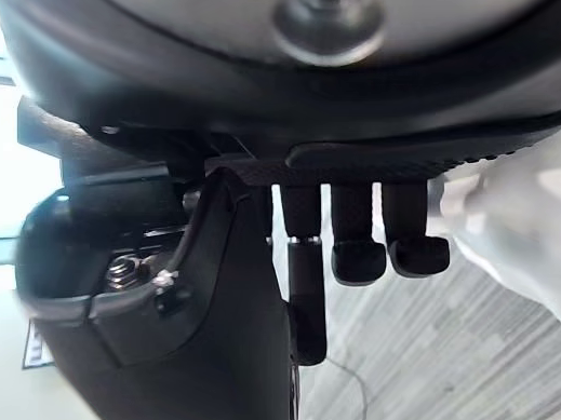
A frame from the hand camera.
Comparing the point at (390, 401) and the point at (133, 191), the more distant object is the point at (390, 401).
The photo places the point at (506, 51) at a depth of 4.7 cm.
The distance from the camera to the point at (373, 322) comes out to 106.8 cm.
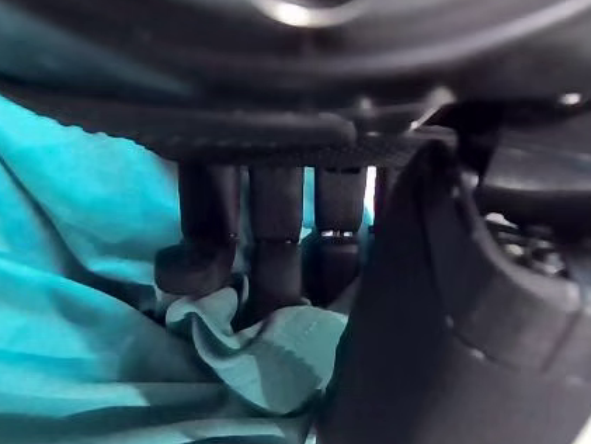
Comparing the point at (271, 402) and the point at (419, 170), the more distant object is the point at (271, 402).
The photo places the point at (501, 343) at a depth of 4.7 cm.
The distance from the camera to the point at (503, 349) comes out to 4.7 cm.
